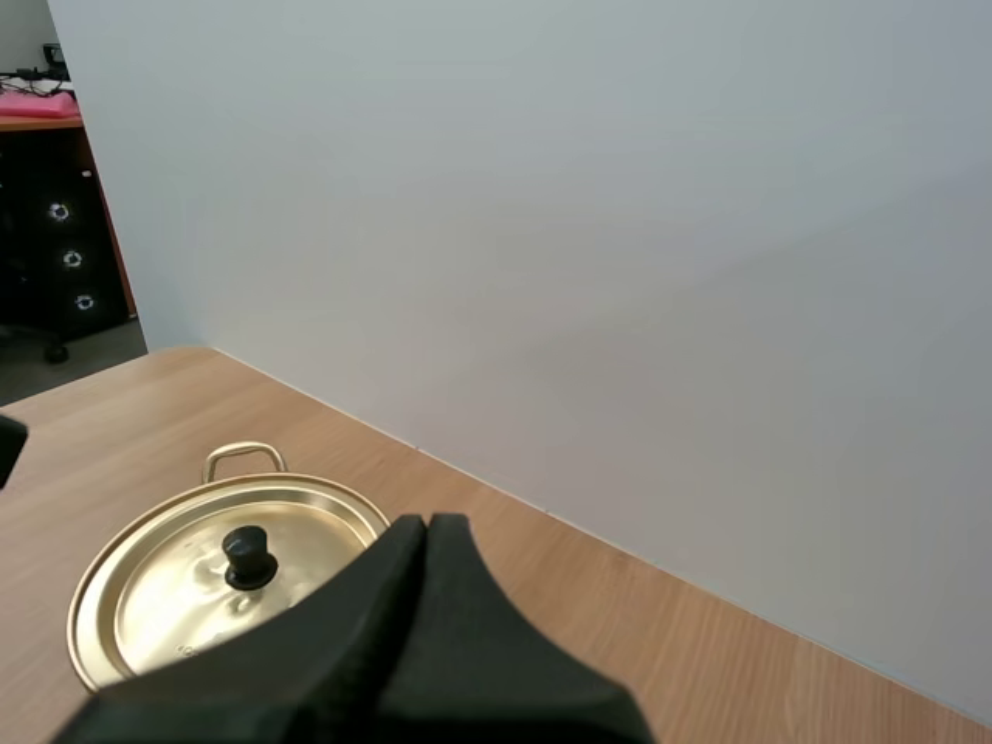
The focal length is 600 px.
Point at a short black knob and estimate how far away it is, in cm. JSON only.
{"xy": [253, 566], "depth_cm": 32.0}
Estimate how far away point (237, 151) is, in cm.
53.7
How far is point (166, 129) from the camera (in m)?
0.580
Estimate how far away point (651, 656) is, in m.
0.395
